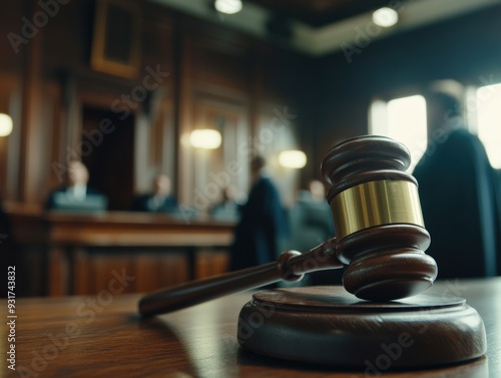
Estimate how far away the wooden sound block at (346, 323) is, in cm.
52.1
